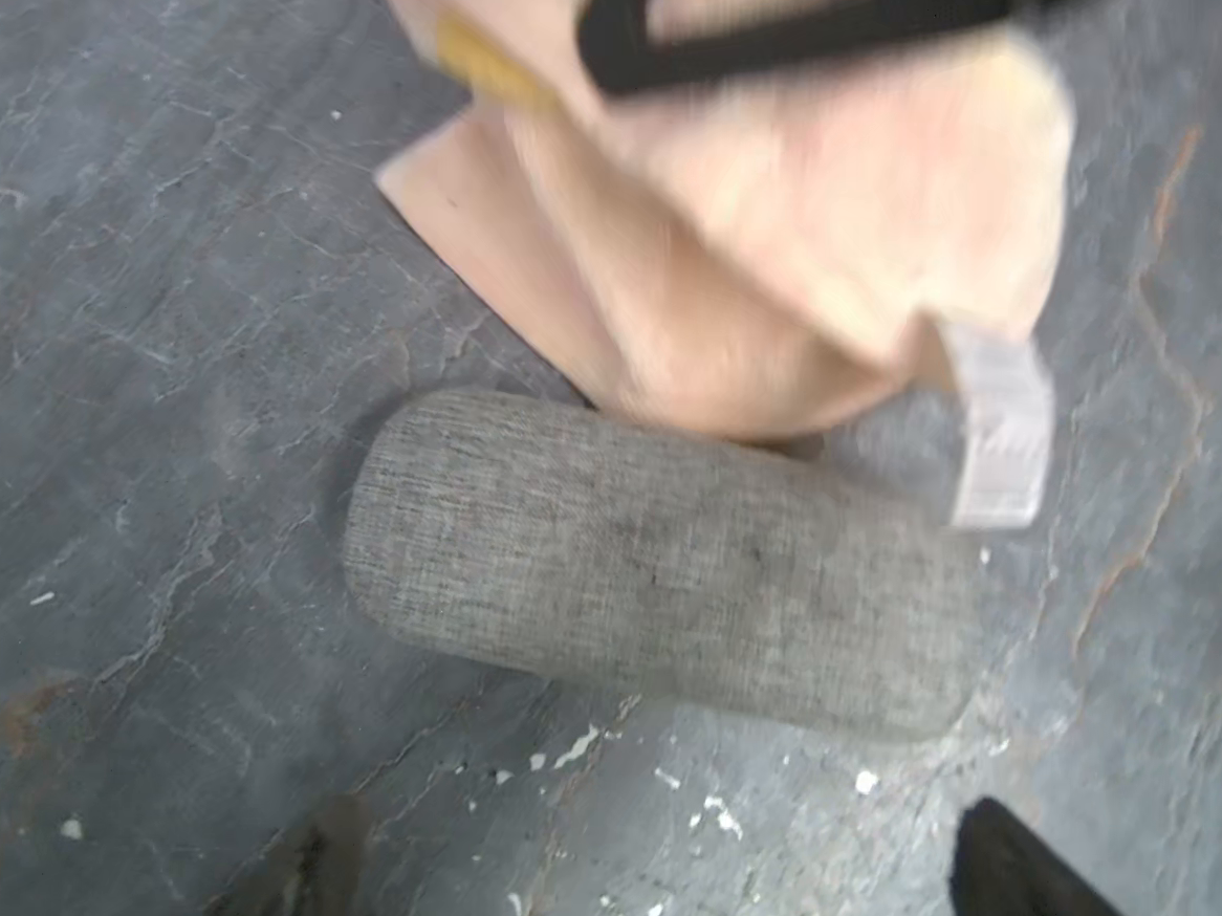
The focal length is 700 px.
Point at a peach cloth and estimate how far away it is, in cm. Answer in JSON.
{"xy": [755, 223], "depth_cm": 13.5}
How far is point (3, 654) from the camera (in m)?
0.18
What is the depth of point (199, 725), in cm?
17.7
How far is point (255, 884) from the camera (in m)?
0.07
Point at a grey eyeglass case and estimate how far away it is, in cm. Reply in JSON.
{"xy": [655, 559], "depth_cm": 16.7}
